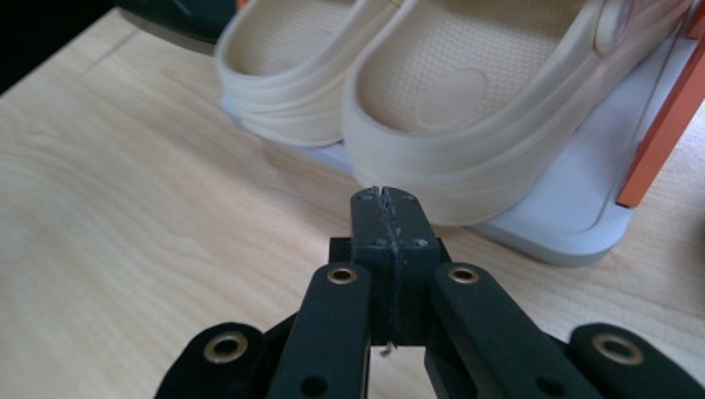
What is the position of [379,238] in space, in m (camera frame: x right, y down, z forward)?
(0.006, 0.009, 0.081)

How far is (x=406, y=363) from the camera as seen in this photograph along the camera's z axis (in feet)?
0.477

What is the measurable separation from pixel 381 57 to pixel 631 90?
12.4 centimetres

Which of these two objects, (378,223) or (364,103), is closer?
(378,223)

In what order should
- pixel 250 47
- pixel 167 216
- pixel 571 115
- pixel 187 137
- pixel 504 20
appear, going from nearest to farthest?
1. pixel 571 115
2. pixel 504 20
3. pixel 250 47
4. pixel 167 216
5. pixel 187 137

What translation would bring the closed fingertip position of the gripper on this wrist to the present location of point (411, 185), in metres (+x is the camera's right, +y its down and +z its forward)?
(0.014, -0.012, 0.024)

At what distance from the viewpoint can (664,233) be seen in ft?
0.487

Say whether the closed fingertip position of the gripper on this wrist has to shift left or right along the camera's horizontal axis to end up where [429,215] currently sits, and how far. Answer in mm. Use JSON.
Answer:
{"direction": "right", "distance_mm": 23}

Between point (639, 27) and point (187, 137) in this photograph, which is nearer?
point (639, 27)

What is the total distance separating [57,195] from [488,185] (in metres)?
0.286

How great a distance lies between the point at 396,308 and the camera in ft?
0.260

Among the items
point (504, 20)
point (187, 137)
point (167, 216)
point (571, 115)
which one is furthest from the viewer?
point (187, 137)

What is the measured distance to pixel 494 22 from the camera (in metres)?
0.172

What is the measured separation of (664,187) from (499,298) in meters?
0.146

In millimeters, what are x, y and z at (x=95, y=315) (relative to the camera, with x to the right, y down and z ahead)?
(-139, 63, 195)

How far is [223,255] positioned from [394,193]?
118 millimetres

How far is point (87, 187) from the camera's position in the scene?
0.252 m

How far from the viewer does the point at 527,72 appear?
0.513 feet

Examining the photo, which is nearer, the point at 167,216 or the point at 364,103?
the point at 364,103

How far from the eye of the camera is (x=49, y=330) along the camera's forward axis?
7.75 inches

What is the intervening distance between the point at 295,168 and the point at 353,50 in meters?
0.077

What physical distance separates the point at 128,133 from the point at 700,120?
1.146ft

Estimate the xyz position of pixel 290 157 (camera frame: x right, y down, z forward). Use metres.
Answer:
(-0.037, -0.026, 0.221)

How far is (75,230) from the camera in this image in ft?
0.763

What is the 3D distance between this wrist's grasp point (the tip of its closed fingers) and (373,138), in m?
0.035

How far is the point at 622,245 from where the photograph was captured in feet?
0.493

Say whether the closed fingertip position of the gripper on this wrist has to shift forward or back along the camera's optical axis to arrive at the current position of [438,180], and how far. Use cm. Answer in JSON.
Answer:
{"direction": "forward", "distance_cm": 1.9}
